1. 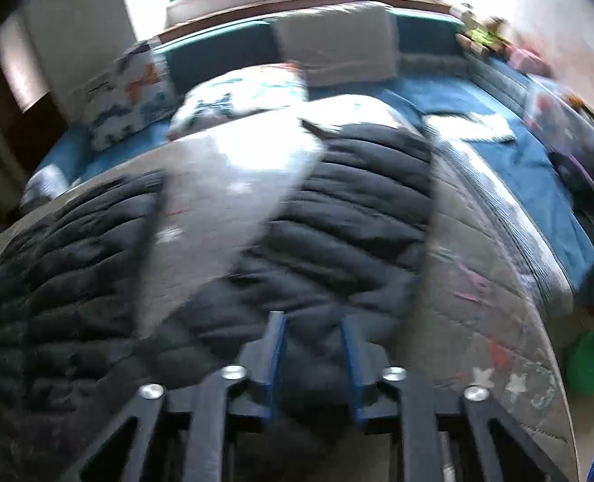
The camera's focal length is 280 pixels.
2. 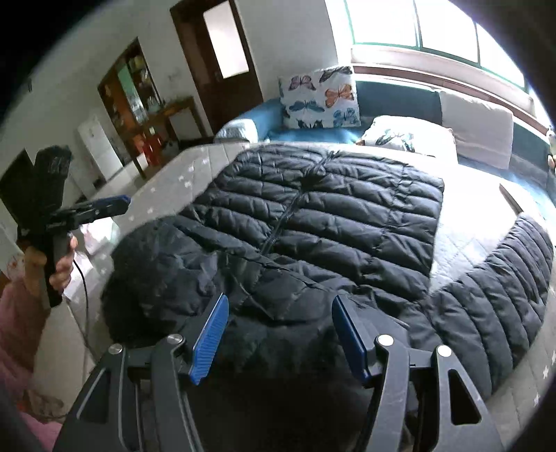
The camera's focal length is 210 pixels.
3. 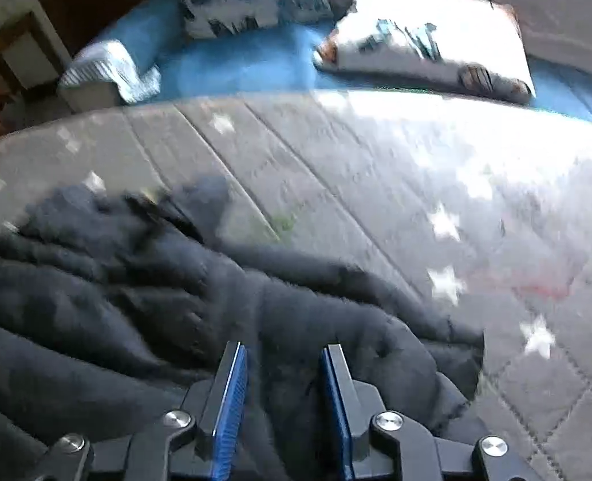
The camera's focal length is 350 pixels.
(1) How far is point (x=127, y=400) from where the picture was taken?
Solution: 10.9 cm
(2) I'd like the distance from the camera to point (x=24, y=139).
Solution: 44.6 cm
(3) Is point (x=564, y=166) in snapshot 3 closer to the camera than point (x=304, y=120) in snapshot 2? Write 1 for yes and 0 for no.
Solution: 1
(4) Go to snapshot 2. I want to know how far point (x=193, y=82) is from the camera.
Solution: 183.7 cm
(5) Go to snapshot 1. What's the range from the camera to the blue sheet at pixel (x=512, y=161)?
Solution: 63.6 cm
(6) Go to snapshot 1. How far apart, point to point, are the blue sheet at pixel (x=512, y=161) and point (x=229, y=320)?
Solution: 90.2 cm
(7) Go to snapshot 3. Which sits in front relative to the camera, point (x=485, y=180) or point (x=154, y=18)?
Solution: point (x=485, y=180)
